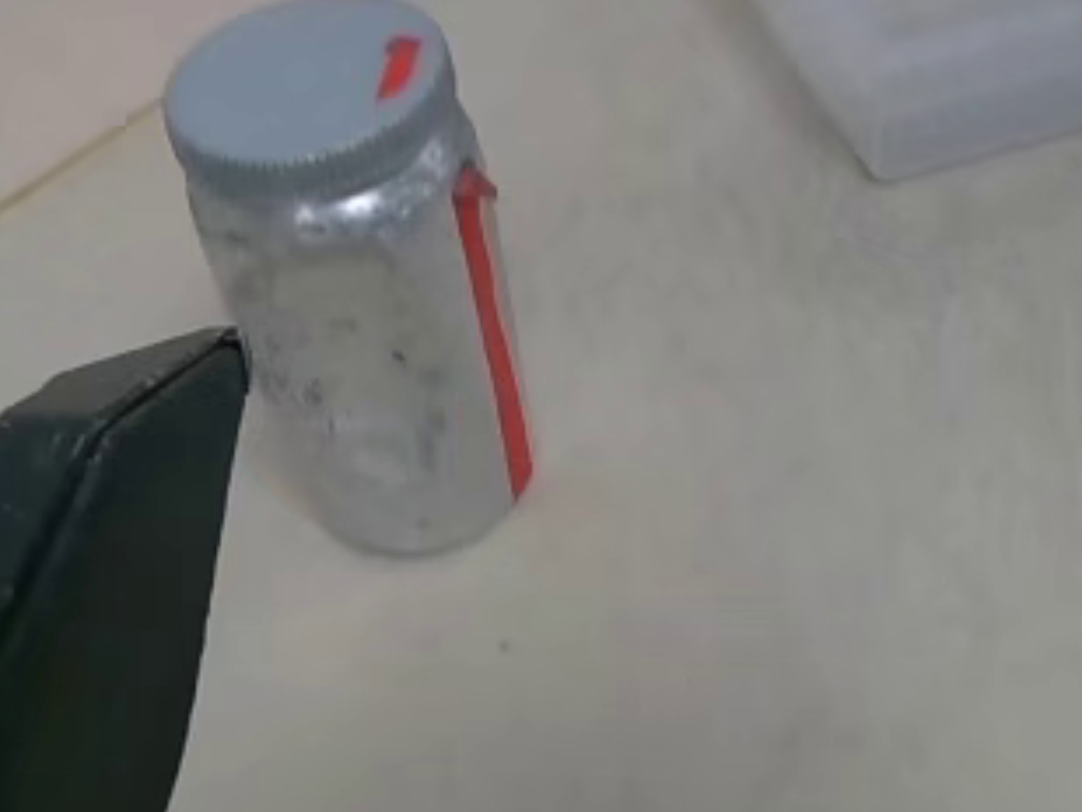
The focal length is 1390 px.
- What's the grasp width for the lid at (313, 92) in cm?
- Around 4.6 cm.
